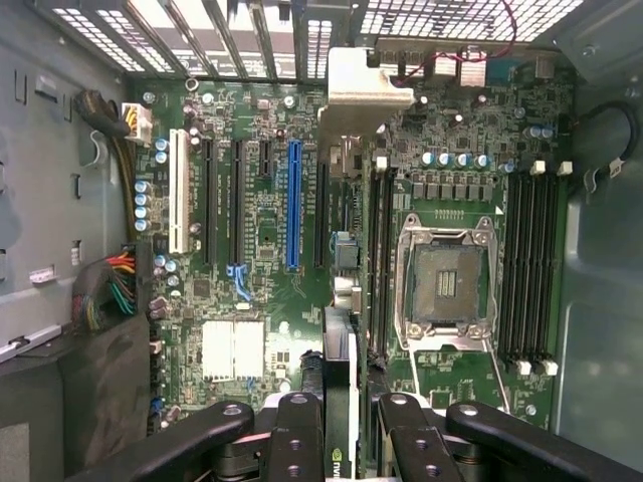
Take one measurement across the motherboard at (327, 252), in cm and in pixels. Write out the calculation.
Real span ≈ 30.2 cm
Edges: (157, 256), (561, 247)
Span in pixels = √((561 − 157)² + (256 − 247)²) = 404 px
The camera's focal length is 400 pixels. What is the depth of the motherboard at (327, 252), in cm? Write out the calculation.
Depth = focal length × real span ÷ span in pixels = 400 × 30.2 ÷ 404 = 29.9 cm
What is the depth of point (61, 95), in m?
0.212
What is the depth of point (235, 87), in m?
0.284
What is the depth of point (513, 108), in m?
0.291
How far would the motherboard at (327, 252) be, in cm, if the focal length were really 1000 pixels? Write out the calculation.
Depth = focal length × real span ÷ span in pixels = 1000 × 30.2 ÷ 404 = 74.8 cm
